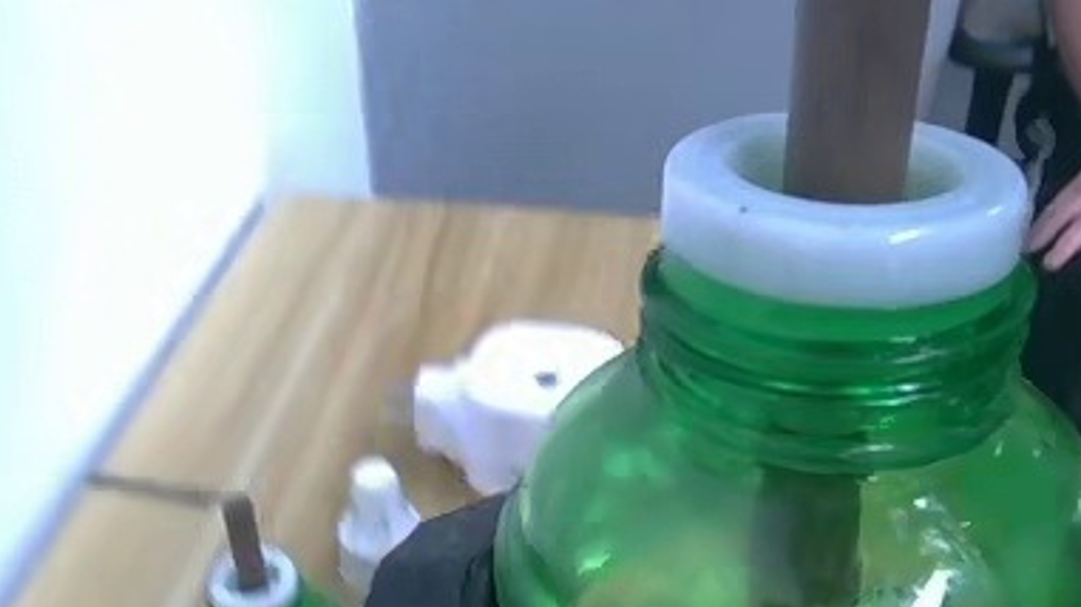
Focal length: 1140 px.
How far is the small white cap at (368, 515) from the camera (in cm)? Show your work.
Actual size ≈ 3.1 cm
Edges: (337, 557), (399, 476)
Apparent size = √((399 - 337)² + (557 - 476)²) = 102 px
Distance = focal length × actual size / apparent size = 1140 × 3.1 / 102 = 34.6 cm
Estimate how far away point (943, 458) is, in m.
0.067
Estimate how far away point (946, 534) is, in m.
0.067
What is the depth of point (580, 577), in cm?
6.9
